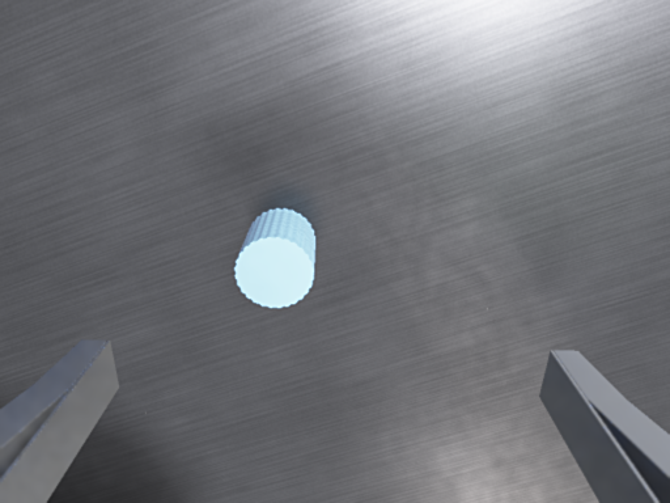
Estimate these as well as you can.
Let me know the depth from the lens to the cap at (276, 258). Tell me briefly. 15.2 cm or so.
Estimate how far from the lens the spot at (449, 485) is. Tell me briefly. It's 23.3 cm away.
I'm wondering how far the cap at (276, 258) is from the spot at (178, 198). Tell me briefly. It comes to 4.9 cm.
